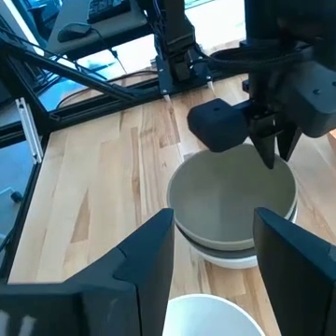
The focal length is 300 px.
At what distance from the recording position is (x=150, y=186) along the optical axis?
0.551 m

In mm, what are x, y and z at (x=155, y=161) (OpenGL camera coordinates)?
(-23, 14, -597)

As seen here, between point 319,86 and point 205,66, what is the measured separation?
52.4cm

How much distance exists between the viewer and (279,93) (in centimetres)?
26.7

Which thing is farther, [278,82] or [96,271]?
[278,82]

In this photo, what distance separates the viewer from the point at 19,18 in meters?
3.195

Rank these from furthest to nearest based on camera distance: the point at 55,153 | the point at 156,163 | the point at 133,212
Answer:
the point at 55,153 → the point at 156,163 → the point at 133,212

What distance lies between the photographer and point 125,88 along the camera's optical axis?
0.745m

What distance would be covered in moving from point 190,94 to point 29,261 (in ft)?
1.579

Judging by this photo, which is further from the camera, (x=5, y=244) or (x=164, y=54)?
(x=164, y=54)

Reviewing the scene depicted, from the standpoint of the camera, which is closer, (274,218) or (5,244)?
(274,218)

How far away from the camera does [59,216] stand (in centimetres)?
56.9

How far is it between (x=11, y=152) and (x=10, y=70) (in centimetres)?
195.3

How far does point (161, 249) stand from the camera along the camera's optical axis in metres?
0.078

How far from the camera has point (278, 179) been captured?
13.92 inches

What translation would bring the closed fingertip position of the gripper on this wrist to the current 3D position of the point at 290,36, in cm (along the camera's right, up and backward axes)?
(7.7, 12.0, -11.9)

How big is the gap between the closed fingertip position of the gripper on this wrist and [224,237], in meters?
0.242

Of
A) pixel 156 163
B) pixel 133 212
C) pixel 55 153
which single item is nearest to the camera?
pixel 133 212

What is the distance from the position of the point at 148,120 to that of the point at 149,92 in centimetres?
8.5

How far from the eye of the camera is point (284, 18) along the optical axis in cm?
21.9

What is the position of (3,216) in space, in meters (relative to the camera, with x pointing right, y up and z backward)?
(-0.995, -0.292, -1.896)

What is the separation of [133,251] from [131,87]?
2.484ft

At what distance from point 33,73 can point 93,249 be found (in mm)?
473

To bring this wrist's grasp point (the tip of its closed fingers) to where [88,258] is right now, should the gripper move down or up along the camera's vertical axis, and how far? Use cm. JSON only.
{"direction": "down", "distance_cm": 12.4}

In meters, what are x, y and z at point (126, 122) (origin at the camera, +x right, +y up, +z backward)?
(-0.096, 0.106, -0.718)

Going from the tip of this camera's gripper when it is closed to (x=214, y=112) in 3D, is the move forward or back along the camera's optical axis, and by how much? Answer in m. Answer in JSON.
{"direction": "forward", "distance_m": 0.184}

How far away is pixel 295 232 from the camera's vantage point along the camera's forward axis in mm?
82
